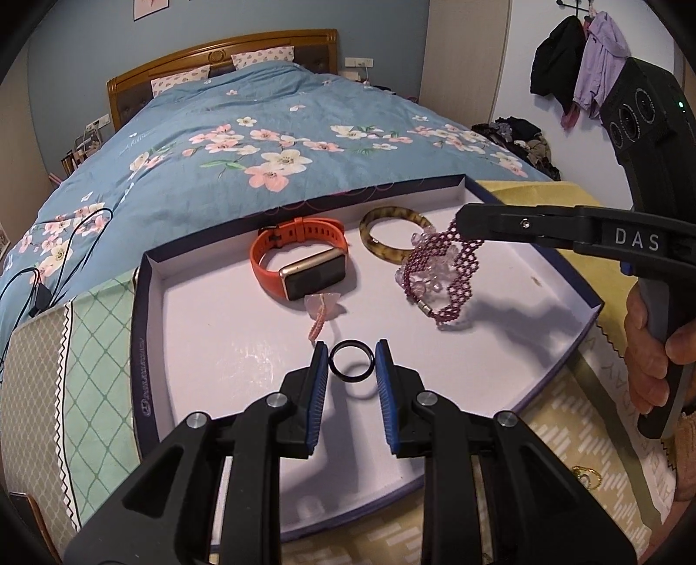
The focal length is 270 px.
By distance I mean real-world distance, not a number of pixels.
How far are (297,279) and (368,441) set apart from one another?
98 millimetres

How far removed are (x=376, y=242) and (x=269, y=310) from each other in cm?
9.3

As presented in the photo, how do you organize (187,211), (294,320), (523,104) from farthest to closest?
(523,104), (187,211), (294,320)

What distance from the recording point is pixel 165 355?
0.443ft

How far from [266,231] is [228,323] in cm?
7.2

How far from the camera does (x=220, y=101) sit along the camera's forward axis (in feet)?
2.874

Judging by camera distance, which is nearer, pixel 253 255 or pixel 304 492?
pixel 304 492

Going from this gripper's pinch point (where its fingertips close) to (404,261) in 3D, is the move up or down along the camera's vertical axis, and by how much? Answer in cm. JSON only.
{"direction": "up", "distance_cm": 4.8}

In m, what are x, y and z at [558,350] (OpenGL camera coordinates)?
(0.153, -0.051, -0.147)

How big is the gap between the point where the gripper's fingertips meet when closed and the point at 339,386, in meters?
0.022

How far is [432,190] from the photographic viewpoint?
240 millimetres

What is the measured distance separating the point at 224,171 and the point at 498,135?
159.1cm

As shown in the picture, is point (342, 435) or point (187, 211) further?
point (187, 211)

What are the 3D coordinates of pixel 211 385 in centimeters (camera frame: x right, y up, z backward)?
(-7.8, -5.9, -12.7)

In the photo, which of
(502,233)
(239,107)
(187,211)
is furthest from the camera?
(239,107)

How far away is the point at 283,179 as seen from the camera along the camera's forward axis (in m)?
0.391

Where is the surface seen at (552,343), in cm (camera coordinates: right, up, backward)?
(14.8, -4.7, -15.1)

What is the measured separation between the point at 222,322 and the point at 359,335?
0.087 meters

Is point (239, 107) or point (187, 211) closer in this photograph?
point (187, 211)

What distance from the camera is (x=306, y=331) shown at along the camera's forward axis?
155 mm

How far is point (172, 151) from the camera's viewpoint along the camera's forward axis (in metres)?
0.453

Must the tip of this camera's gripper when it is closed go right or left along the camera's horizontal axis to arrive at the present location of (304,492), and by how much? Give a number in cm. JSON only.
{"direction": "left", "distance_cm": 2.1}

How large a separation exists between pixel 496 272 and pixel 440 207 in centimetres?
8.9

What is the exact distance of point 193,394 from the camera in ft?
0.400

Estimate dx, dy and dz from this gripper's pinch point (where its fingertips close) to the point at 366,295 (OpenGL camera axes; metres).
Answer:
(0.011, 0.025, -0.044)

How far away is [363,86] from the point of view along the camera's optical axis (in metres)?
1.159

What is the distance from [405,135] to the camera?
66.7 cm
